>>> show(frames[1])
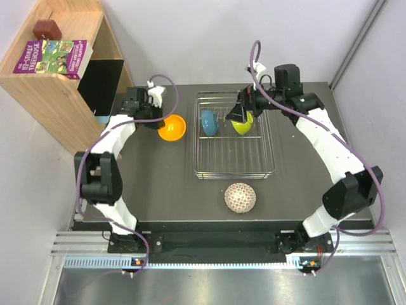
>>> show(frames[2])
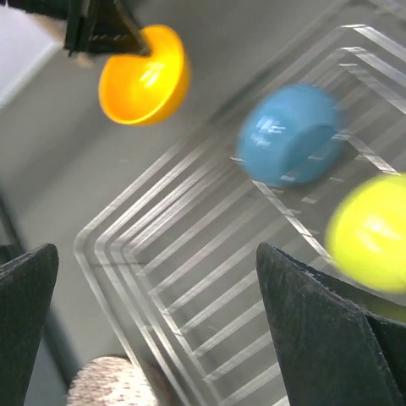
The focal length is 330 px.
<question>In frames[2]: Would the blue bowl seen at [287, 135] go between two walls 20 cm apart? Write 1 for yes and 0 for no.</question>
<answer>1</answer>
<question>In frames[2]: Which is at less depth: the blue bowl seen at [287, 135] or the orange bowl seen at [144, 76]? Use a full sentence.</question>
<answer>Of the blue bowl seen at [287, 135] and the orange bowl seen at [144, 76], the lower depth value goes to the blue bowl.</answer>
